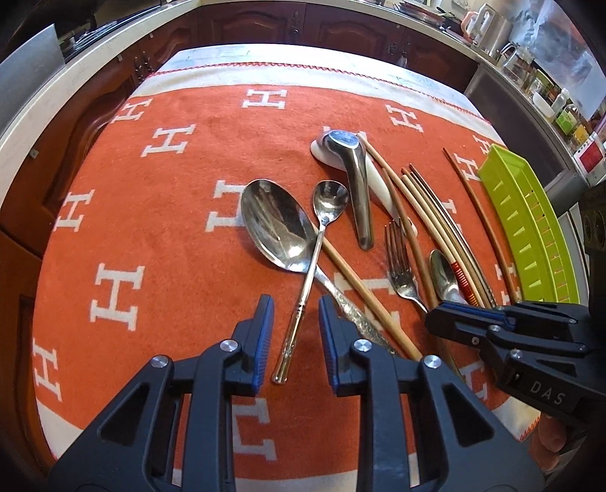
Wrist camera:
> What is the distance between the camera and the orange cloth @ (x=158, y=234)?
146 millimetres.
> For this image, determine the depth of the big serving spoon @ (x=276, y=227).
143 millimetres or so.
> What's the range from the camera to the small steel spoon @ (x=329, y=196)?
Roughly 169 millimetres.
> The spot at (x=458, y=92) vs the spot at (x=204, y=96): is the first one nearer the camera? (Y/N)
N
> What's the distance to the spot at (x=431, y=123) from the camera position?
About 258 millimetres from the camera.
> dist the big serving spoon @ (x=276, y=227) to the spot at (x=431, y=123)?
roughly 278 millimetres
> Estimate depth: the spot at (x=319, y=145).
Approximately 188 millimetres.
